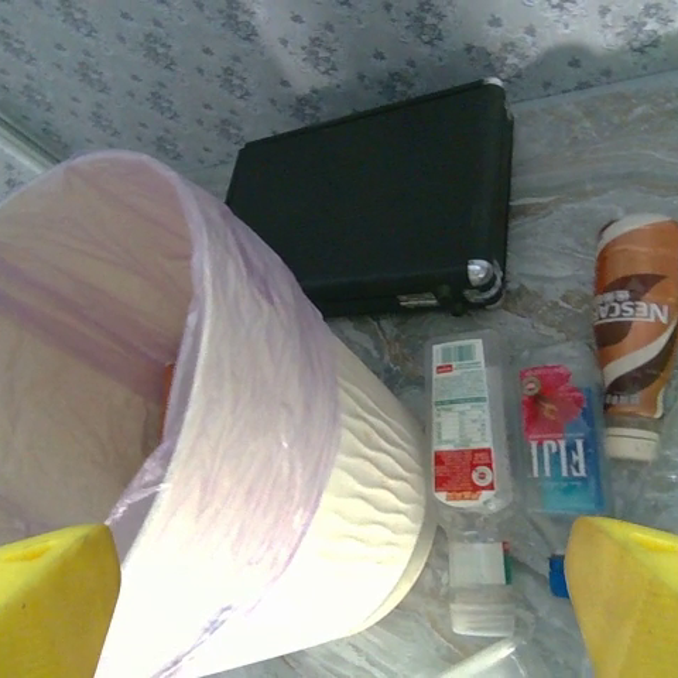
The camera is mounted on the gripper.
[request] Before grasping the brown bottle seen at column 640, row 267, does the gripper need to go left? Return JSON.
[reply] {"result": false}
[request] Check the distance from my fingertips to the black case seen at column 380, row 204. (Unit: metres) Return JSON.
[reply] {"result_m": 0.429}
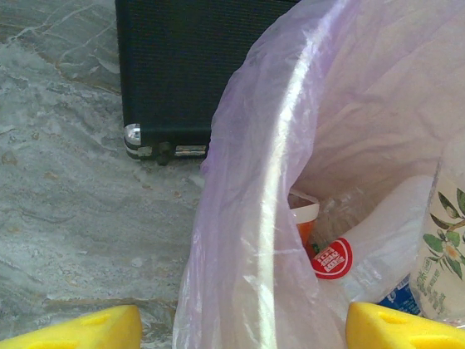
[request] Before grasping the red label, does the gripper need to go left? Return JSON.
[reply] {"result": false}
[request] Check the distance from my fingertips to the black case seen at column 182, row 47. (Unit: metres) Return JSON.
[reply] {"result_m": 0.332}
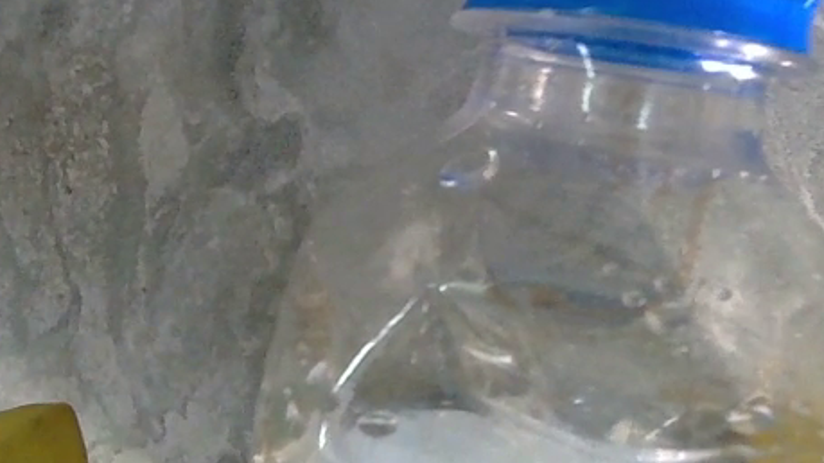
[request] Before grasping the blue-capped bottle, does the gripper need to go left? Return JSON.
[reply] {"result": false}
